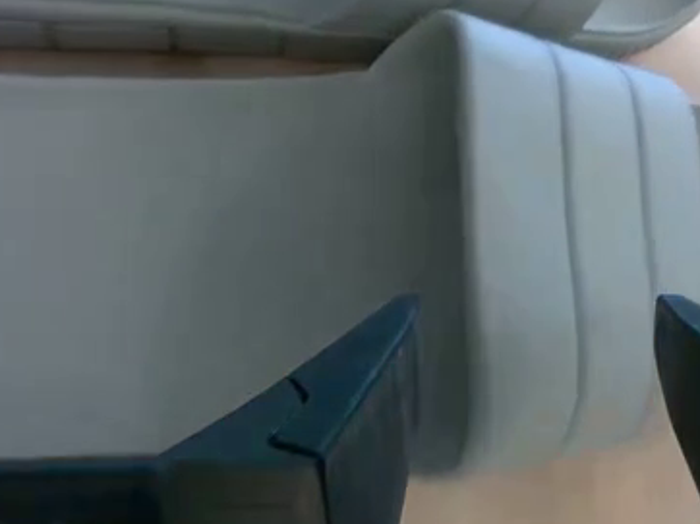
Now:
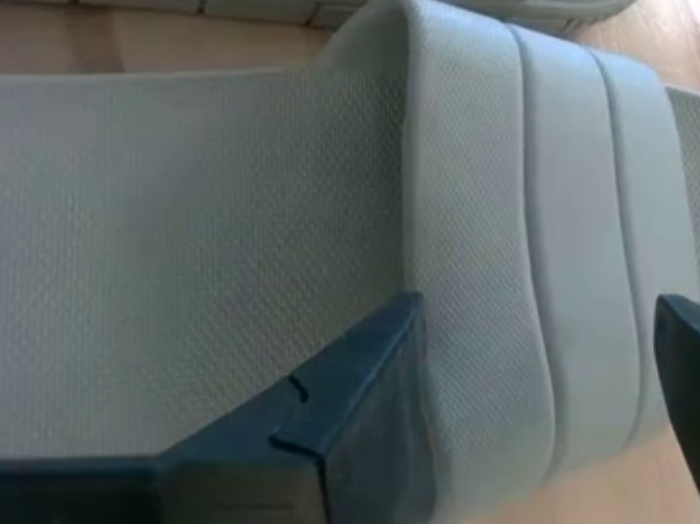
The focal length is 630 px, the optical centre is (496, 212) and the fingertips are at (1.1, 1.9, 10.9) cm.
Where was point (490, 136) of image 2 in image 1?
[529, 146]
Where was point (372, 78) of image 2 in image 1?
[423, 91]
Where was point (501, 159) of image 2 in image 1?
[540, 169]
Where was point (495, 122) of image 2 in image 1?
[534, 133]
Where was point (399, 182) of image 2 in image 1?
[448, 190]
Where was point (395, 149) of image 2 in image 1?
[445, 160]
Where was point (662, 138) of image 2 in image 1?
[683, 150]
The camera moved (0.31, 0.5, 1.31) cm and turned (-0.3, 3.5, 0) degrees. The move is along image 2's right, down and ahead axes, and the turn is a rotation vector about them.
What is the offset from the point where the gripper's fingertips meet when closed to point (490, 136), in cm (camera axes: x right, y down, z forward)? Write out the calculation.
Same point in image 1: (529, 146)
Lens distortion: small
With the camera's turn undone = (529, 146) rotated by (0.3, -3.5, 0) degrees = (490, 143)
Shift in y = 143 - 136 = 7 px, too small to triangulate
Estimated depth ~ 11.7 cm
Right of the camera = (x - centre x) * depth / focal length = (490 - 496) * 11.7 / 630 = -0.1 cm
Down from the camera = (y - centre y) * depth / focal length = (136 - 212) * 11.7 / 630 = -1.4 cm
Offset = (right, down, depth) - fingertips = (-0.1, -1.4, 11.7) - (1.1, 1.9, 10.9) = (-1.2, -3.3, 0.8) cm
Would closing now pinch that exact spot? no
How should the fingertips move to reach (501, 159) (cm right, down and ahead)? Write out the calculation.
Same point in image 1: (540, 169)
Lens distortion: small
With the camera's turn undone = (540, 169) rotated by (0.3, -3.5, 0) degrees = (501, 166)
Shift in y = 166 - 159 = 7 px, too small to triangulate
Estimated depth ~ 11.7 cm
Right of the camera = (x - centre x) * depth / focal length = (501 - 496) * 11.7 / 630 = 0.1 cm
Down from the camera = (y - centre y) * depth / focal length = (159 - 212) * 11.7 / 630 = -1.0 cm
Offset = (right, down, depth) - fingertips = (0.1, -1.0, 11.7) - (1.1, 1.9, 10.9) = (-1.0, -2.9, 0.8) cm
Would closing now pinch that exact spot? no
